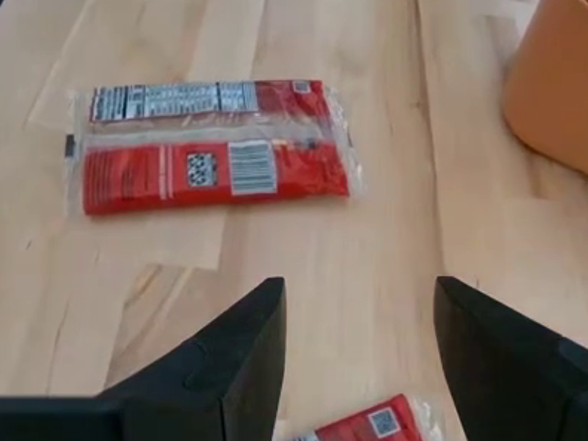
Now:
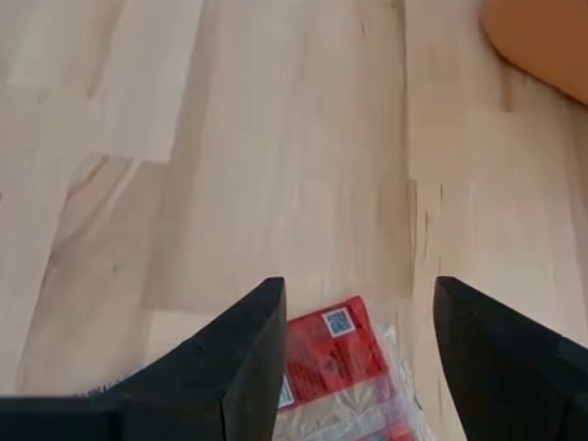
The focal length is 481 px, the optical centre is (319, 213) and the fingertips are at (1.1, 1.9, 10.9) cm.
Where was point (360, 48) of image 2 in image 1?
[389, 147]
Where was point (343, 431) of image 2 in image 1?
out of view
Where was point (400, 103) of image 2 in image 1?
[431, 196]
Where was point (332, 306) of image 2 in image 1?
[376, 406]
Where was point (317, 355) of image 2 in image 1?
out of view
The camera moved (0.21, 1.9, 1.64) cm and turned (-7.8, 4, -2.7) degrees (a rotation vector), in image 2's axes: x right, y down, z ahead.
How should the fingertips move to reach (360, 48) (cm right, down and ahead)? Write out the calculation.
Match in image 1: (389, 147)
Lens distortion: small
With the camera's turn undone = (389, 147) rotated by (7.8, -4, 2.7) degrees = (361, 82)
Shift in y = 82 - 48 = 34 px
Pixels from centre = 82 - 213 = -131 px
Depth = (focal length × move down - pixels from centre × move ahead) / shift = (481 × 1.9 - (-131) × 1.64) / 34 = (913.9 - (-214.84)) / 34 = 1128.74 / 34 = 33.2 cm
Right of the camera = (x - centre x) × depth / focal length = (360 - 319) × 33.2 / 481 = 2.8 cm
Down from the camera = (y - centre y) × depth / focal length = (48 - 213) × 33.2 / 481 = -11.4 cm
From the fingertips = (right, down, depth) - fingertips = (2.8, -11.4, 33.2) - (1.1, 1.9, 10.9) = (1.7, -13.3, 22.3) cm
If I closed now, would that point be between the fingertips? no
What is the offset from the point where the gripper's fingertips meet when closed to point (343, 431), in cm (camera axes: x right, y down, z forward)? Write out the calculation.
Match in image 1: out of view, so can't triangulate
Depth by eye ≈ 22.3 cm
Right of the camera = (x - centre x) × depth / focal length = (343 - 319) × 22.3 / 481 = 1.1 cm
Down from the camera = (y - centre y) × depth / focal length = (431 - 213) × 22.3 / 481 = 10.1 cm
From the fingertips = (right, down, depth) - fingertips = (1.1, 10.1, 22.3) - (1.1, 1.9, 10.9) = (0.0, 8.2, 11.4) cm
If I closed now, would that point be between the fingertips? no
